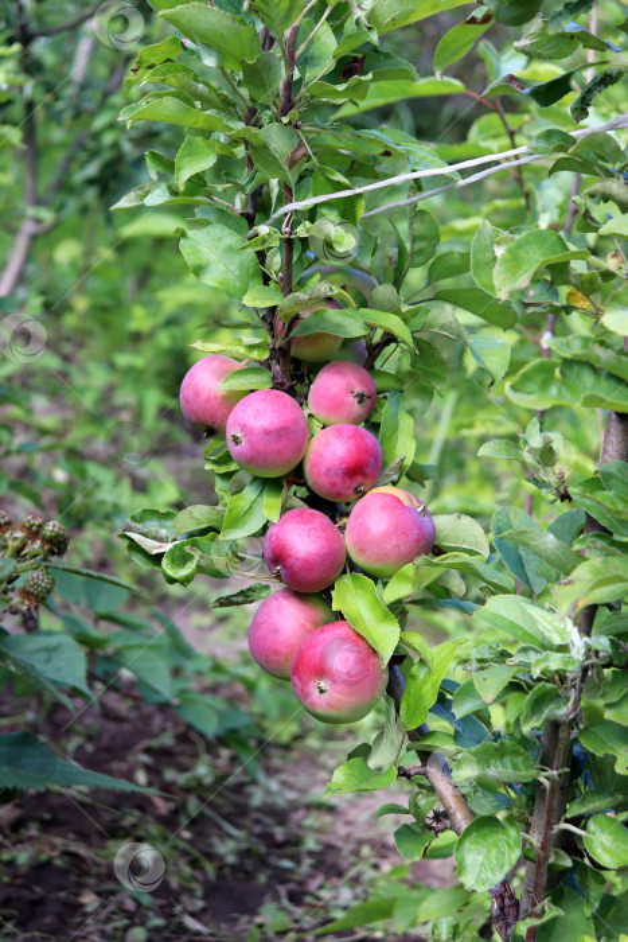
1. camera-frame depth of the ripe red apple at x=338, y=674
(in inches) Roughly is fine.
38 inches
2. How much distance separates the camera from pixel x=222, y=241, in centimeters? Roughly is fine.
103 centimeters
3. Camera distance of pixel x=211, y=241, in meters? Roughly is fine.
1.02 meters
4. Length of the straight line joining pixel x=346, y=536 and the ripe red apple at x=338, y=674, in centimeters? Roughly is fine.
11 centimeters
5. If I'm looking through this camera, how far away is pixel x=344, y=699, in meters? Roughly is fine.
0.97 meters
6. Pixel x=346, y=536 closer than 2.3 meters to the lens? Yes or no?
Yes
